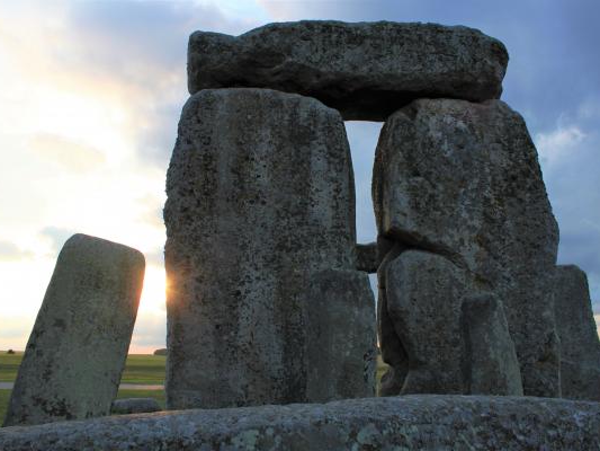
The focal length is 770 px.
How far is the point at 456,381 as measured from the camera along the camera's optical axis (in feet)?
24.6

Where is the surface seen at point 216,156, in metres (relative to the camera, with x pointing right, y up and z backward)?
(-0.77, 0.64, -7.16)

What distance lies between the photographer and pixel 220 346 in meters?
6.81

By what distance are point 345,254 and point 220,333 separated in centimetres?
135

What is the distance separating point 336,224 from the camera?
7198mm

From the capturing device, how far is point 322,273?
18.5ft

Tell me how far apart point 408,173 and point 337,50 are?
1436mm

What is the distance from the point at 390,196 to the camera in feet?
26.3

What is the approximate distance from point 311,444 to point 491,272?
247 inches

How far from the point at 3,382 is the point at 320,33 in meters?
11.5

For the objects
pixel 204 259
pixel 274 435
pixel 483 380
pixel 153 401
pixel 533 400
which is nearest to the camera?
pixel 274 435

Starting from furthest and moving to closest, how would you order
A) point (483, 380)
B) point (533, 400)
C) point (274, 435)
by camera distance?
point (483, 380)
point (533, 400)
point (274, 435)

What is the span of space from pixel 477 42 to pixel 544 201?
182 centimetres

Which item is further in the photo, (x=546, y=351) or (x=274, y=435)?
(x=546, y=351)

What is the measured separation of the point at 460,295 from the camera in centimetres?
767

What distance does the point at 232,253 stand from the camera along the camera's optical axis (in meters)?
6.97

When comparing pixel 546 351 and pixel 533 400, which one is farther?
pixel 546 351

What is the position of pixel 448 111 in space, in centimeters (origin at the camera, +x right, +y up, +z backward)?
(156, 120, -817)

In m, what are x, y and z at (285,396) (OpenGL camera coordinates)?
(-0.13, -1.48, -6.74)

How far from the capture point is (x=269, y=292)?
6.92m

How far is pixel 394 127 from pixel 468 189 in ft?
3.35

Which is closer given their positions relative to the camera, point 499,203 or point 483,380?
point 483,380

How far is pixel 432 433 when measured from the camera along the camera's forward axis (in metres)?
1.97
